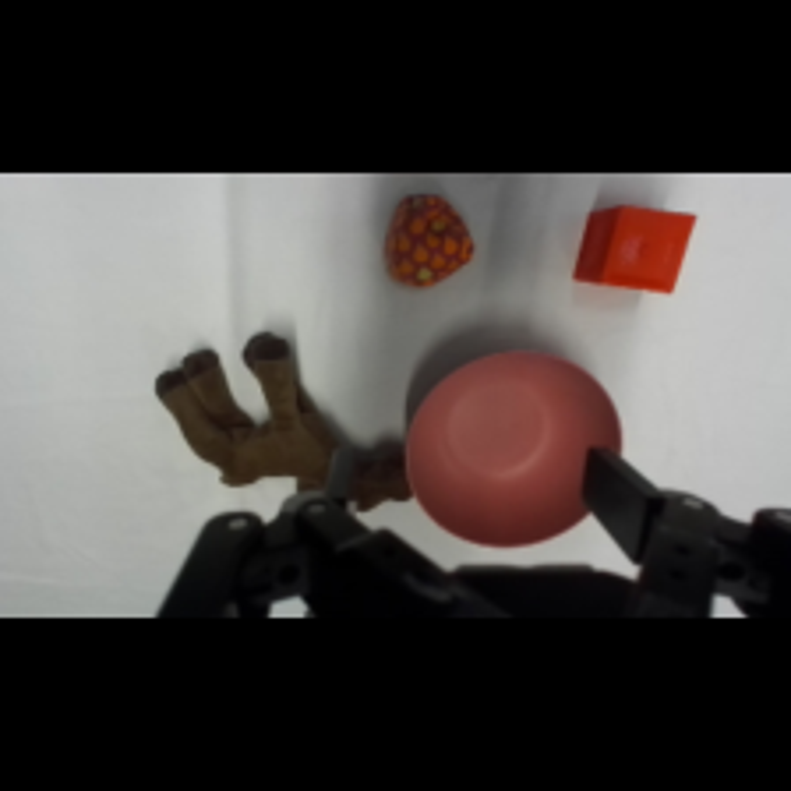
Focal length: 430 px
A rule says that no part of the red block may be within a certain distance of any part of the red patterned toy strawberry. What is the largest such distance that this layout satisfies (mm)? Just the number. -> 95
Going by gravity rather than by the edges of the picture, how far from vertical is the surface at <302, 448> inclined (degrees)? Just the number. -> 75
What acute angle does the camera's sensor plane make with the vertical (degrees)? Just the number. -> 74
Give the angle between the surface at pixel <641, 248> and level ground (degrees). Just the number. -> 2
